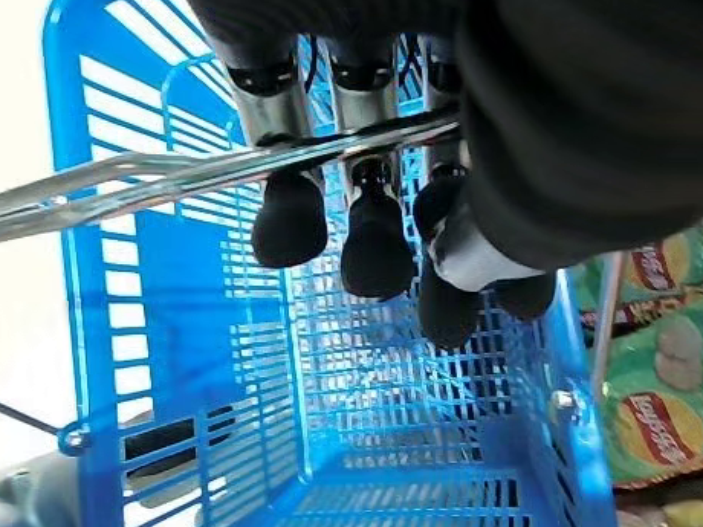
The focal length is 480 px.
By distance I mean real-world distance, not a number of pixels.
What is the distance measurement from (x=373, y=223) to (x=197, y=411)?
229mm

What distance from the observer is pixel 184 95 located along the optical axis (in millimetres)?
334

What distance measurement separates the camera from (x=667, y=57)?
47mm

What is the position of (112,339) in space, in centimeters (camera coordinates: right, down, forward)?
(-12.4, 4.0, 25.3)

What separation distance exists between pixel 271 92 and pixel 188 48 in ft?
0.76

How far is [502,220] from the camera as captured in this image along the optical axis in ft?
0.24

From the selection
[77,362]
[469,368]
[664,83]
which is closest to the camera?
[664,83]

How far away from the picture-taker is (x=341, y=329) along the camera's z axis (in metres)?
0.45

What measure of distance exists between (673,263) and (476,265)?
406 mm

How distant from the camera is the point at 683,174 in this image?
0.06m

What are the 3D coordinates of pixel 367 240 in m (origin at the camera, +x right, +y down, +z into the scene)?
(0.005, -0.006, 0.133)

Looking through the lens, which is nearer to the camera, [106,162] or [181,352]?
[106,162]

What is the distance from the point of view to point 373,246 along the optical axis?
13.2 cm

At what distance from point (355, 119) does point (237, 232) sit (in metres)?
0.28

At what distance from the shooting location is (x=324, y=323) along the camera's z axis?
452 millimetres

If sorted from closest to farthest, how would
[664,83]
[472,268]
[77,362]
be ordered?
[664,83], [472,268], [77,362]

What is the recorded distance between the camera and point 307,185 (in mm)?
132

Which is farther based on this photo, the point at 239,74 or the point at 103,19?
the point at 103,19

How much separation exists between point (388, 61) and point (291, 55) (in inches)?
1.02

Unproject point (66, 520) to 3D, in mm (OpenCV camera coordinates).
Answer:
(-136, 123, 225)

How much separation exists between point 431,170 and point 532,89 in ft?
0.30

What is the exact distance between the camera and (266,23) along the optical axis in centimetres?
8.4

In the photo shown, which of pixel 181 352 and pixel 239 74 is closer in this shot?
pixel 239 74
